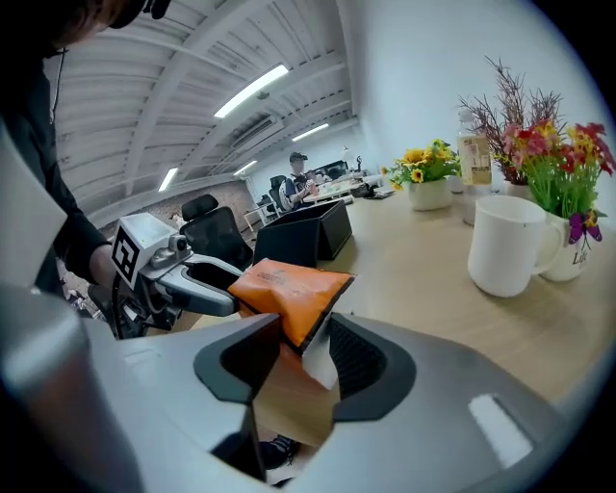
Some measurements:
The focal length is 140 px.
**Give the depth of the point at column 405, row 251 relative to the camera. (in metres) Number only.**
0.230

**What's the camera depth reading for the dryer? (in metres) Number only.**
Dryer not visible

